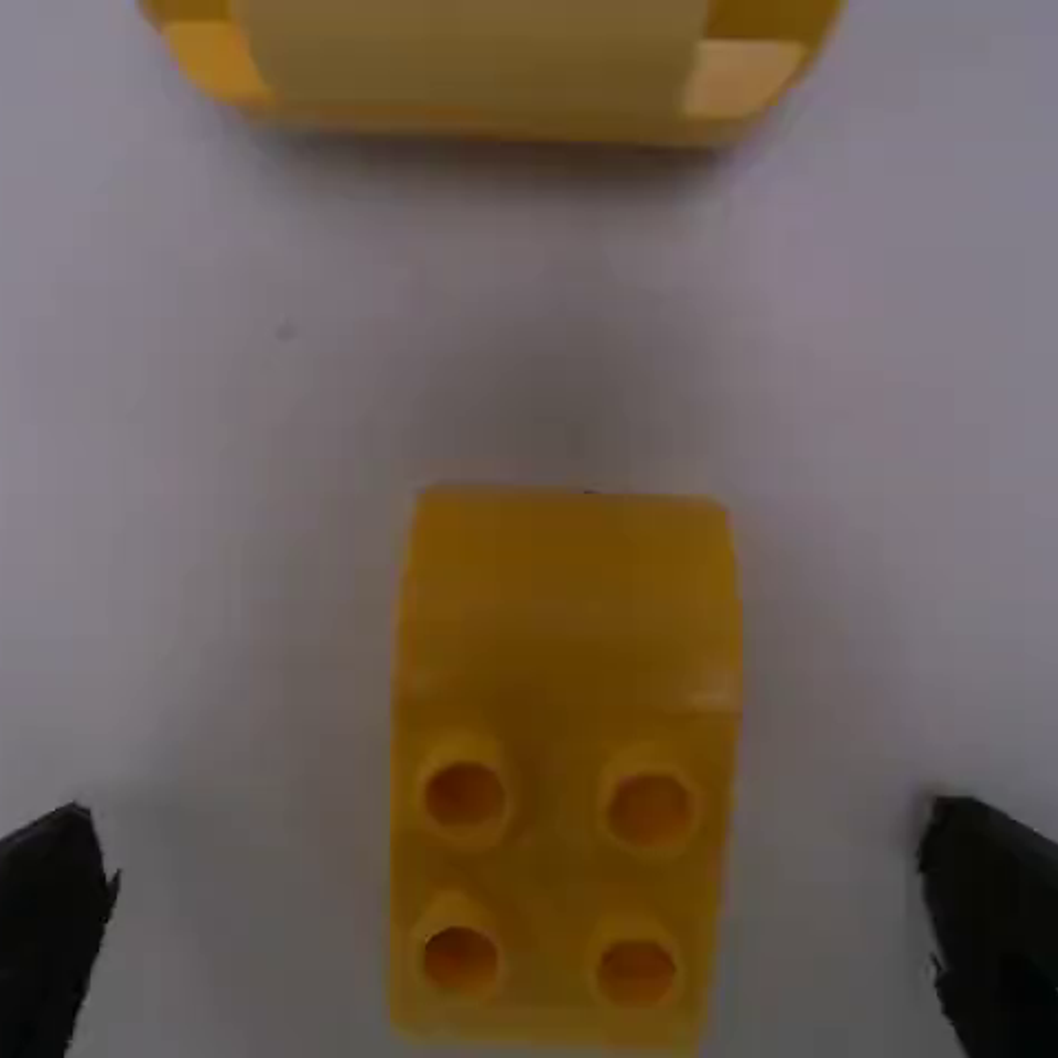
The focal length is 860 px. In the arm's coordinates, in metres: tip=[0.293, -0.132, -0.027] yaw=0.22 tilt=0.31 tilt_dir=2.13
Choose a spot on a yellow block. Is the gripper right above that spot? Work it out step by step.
Yellow block: at (567, 761)
Going straight down, the gripper lands at: (519, 849)
Offset right in the picture ≈ 0.006 m
Offset up in the picture ≈ 0.018 m
Picture right, in the arm's axes = (cos(yaw), sin(yaw)) = (cos(0.22), sin(0.22)) = (0.976, 0.218)
Picture up, in the arm's axes = (-sin(yaw), cos(yaw)) = (-0.218, 0.976)
Move = offset right * picture right + offset up * picture up = 0.006 * (0.976, 0.218) + 0.018 * (-0.218, 0.976) = (0.002, 0.019) m
Target = tip + move = (0.293, -0.132) + (0.002, 0.019) = (0.295, -0.113) m
Distance to move = sqrt(0.002^2 + 0.019^2) = 0.019 m
Lined up (within 0.02 m)? 0.019 < 0.02, so yes
